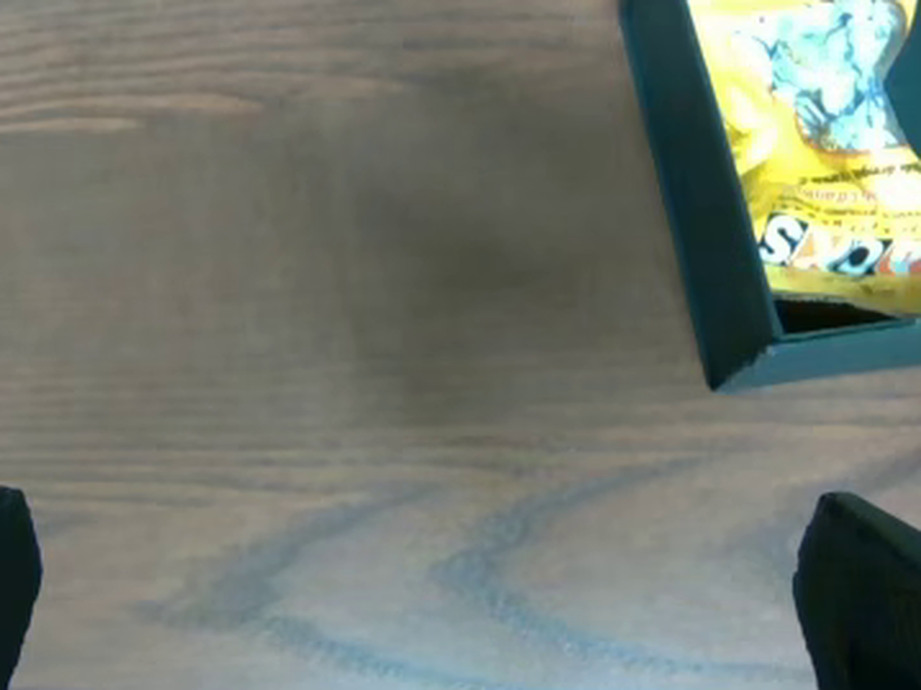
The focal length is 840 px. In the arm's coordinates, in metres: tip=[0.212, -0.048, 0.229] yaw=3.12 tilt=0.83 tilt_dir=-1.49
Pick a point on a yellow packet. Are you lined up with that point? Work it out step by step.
Yellow packet: pixel (873, 242)
Spot straight below the gripper: (473, 556)
Error right in the picture ≈ 0.150 m
Error up in the picture ≈ 0.109 m
Picture right, in the arm's axes = (cos(yaw), sin(yaw)) = (cos(3.12), sin(3.12)) = (-1.000, 0.022)
Picture up, in the arm's axes = (-sin(yaw), cos(yaw)) = (-0.022, -1.000)
Move = error right * picture right + error up * picture up = 0.150 * (-1.000, 0.022) + 0.109 * (-0.022, -1.000) = (-0.152, -0.106) m
Target = tip + move = (0.212, -0.048) + (-0.152, -0.106) = (0.060, -0.154) m
Distance to move = sqrt((-0.152)^2 + (-0.106)^2) = 0.185 m
Lined up (within 0.02 m)? 0.185 >= 0.02, so no
